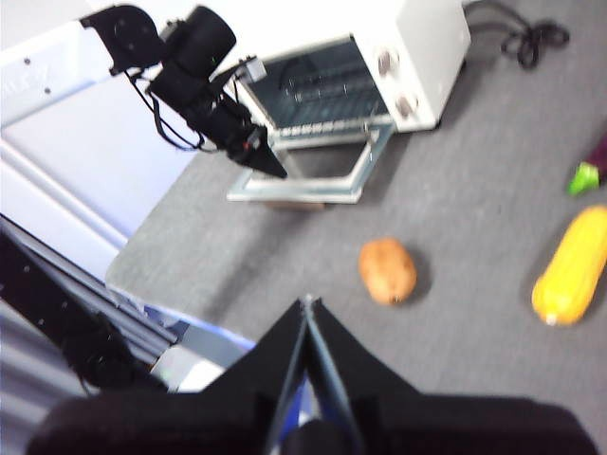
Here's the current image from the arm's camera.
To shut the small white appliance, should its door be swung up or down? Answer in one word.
Up
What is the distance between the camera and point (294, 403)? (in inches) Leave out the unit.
3.9
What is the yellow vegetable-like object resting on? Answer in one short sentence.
It is resting on the grey tabletop.
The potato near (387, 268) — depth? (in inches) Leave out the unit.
19.3
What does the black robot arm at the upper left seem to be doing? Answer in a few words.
Opening or closing the toaster oven door
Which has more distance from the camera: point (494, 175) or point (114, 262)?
point (114, 262)
